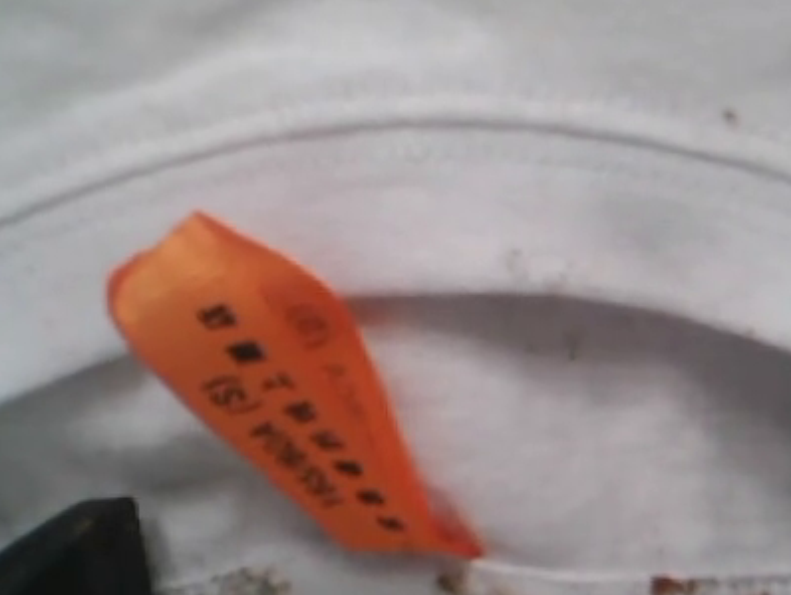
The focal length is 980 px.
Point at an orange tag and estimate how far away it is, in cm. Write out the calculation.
Location: (287, 325)
Opposite edges: (250, 459), (363, 346)
Apparent size = sqrt((363 - 250)**2 + (459 - 346)**2) = 160 px
True size ~ 1.8 cm
Distance = focal length * true size / apparent size = 980 * 1.8 / 160 = 11.0 cm
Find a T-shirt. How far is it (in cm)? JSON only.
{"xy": [724, 196], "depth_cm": 11.2}
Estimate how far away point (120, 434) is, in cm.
11.9
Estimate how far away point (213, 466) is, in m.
0.123
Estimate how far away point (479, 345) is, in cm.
11.9
